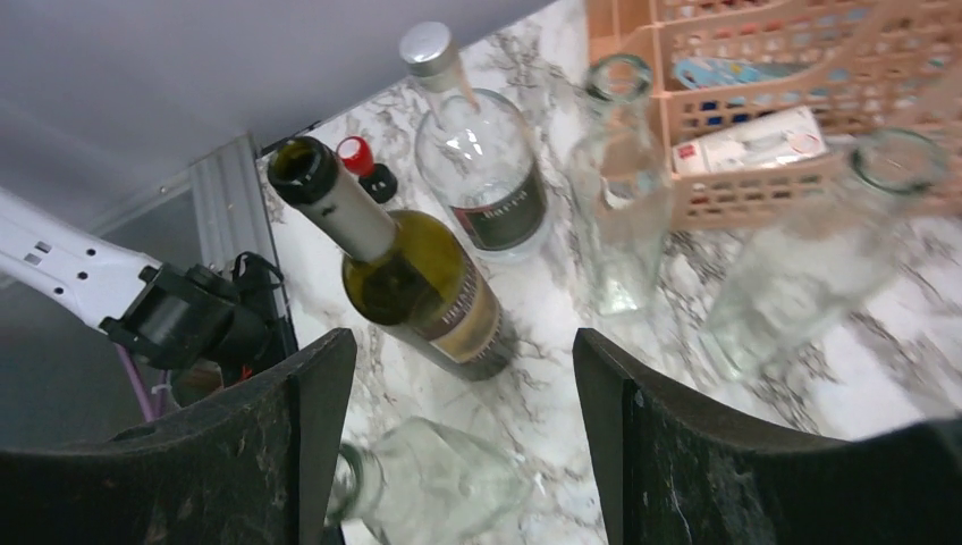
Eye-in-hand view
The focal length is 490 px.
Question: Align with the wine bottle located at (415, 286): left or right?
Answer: Left

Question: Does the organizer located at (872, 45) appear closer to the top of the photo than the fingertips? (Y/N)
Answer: Y

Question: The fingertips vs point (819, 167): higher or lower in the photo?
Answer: Lower

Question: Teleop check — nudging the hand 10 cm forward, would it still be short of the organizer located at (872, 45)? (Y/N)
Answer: Y

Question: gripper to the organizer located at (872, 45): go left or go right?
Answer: Right

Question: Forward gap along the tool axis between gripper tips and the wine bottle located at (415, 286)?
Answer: Around 3.5 in

